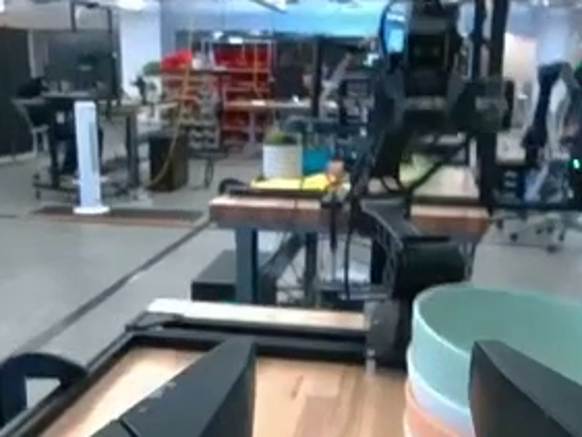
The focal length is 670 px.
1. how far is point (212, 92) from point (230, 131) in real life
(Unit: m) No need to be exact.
Roughly 0.41 meters.
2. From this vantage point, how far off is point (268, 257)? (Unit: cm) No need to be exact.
Roughly 233 centimeters.
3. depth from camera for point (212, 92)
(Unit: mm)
Roughly 5752 millimeters.
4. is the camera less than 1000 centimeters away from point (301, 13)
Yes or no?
Yes.
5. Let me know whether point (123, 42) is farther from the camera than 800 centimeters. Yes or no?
No.
